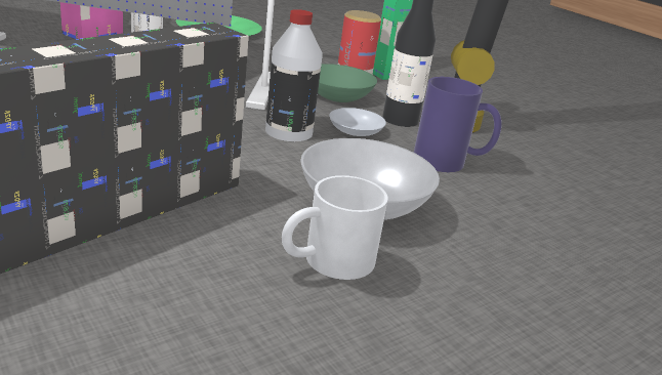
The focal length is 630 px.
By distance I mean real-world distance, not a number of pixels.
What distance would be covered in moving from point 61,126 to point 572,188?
0.663m

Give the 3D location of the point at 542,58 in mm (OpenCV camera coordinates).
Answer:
(502, -305, 1503)

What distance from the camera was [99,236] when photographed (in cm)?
63.7

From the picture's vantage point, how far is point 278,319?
1.850 ft

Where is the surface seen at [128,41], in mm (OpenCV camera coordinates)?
(-194, -140, 609)

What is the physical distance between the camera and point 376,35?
3.685ft

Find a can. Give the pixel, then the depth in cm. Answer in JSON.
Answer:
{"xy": [360, 40], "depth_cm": 111.3}

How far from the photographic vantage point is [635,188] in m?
0.914

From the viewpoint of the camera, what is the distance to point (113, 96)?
58.4 centimetres

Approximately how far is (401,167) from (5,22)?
878mm

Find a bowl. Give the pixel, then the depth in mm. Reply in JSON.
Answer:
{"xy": [346, 80], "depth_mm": 1125}

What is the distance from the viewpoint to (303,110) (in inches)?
34.82

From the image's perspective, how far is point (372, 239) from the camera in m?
0.618

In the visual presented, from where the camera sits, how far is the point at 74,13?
1.160 m

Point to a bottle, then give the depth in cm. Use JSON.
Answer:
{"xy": [294, 81], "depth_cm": 86.0}
